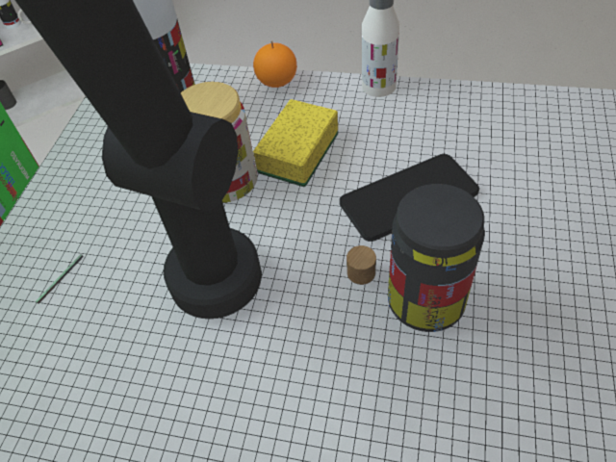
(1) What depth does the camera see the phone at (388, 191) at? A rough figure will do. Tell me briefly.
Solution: The depth is 685 millimeters.
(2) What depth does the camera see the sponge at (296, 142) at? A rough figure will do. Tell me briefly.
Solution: The depth is 701 millimeters.
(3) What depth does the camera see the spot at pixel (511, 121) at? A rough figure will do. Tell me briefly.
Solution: The depth is 754 millimeters.
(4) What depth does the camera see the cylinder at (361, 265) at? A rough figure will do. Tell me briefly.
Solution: The depth is 599 millimeters.
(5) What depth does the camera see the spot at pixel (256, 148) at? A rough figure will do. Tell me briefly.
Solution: The depth is 700 millimeters.
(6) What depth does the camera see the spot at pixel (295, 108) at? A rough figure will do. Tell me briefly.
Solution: The depth is 741 millimeters.
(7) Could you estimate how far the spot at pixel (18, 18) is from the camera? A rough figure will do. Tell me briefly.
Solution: Close to 2156 millimeters.
